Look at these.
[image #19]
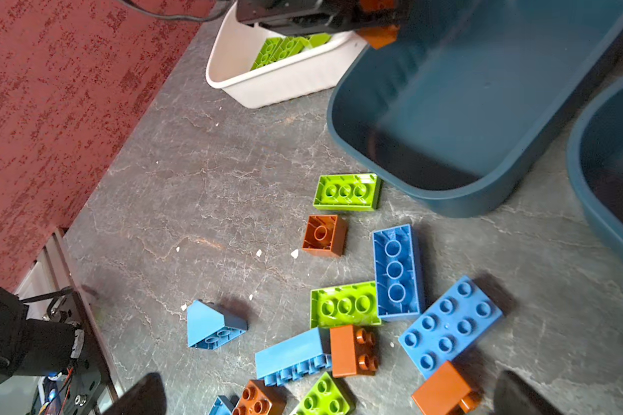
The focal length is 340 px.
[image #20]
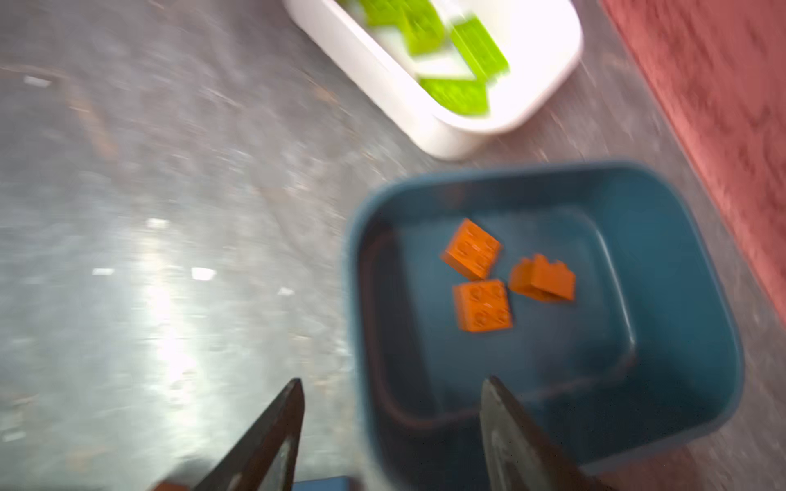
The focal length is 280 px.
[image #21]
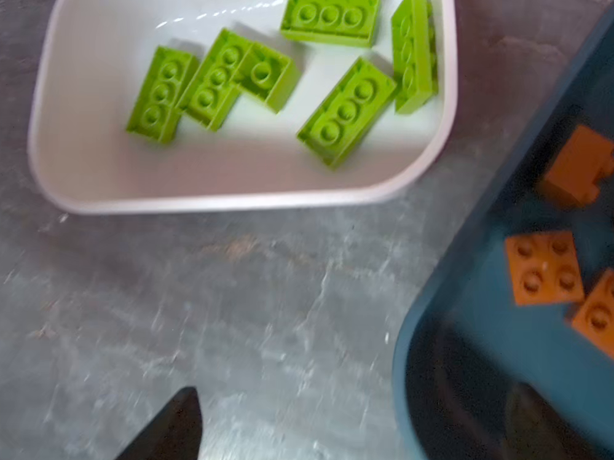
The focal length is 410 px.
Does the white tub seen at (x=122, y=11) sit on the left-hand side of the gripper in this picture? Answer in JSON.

{"value": true}

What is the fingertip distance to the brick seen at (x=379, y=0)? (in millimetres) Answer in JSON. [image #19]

{"value_mm": 233}

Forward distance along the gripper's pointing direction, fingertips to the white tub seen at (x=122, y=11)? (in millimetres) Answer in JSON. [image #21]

{"value_mm": 248}

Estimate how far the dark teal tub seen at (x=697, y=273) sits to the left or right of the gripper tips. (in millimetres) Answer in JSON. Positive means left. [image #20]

{"left_mm": -215}

